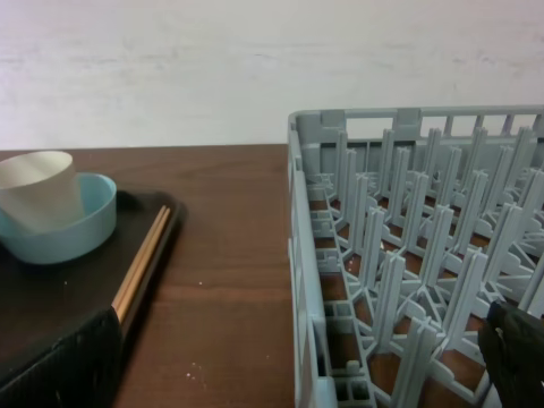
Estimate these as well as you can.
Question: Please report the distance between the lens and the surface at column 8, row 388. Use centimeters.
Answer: 6.3 cm or so.

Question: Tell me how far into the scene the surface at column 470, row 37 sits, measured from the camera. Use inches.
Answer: Its depth is about 20.5 in.

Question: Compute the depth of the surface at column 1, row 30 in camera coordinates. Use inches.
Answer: Maybe 21.5 in.

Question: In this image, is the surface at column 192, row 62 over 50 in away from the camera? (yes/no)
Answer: no

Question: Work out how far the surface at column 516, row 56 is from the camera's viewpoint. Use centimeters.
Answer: It's about 52.9 cm away.

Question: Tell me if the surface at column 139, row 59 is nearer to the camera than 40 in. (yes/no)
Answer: yes

